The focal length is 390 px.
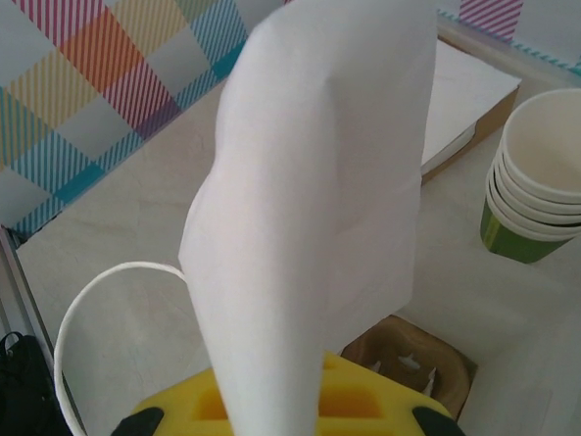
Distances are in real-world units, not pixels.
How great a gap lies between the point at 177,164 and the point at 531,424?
519 mm

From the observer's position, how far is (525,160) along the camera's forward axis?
284 millimetres

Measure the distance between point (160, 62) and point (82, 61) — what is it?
0.118 m

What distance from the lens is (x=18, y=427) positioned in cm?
40.4

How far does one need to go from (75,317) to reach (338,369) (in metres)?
0.528

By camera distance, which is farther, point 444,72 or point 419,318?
point 444,72

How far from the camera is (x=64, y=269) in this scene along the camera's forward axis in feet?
1.777

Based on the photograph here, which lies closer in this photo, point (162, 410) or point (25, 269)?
point (162, 410)

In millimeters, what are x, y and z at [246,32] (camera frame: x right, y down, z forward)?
(-78, -329, 681)

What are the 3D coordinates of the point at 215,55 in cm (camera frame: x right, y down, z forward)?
(-13.1, -28.3, 66.6)

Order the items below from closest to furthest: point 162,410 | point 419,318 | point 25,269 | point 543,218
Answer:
1. point 162,410
2. point 543,218
3. point 419,318
4. point 25,269

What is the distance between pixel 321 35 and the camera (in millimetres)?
62

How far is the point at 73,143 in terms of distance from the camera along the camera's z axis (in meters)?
0.602

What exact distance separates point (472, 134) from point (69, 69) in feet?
1.749

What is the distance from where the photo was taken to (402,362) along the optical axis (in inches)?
15.02

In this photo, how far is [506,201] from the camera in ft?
0.975

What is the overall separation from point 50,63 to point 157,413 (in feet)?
1.940

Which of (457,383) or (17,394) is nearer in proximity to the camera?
(457,383)

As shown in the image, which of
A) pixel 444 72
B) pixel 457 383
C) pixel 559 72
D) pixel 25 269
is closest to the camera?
pixel 457 383

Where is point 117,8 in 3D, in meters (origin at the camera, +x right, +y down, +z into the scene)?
(-0.238, -0.288, 0.519)

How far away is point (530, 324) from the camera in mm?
370

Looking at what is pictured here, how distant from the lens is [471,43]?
0.554 m

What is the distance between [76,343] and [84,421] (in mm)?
97
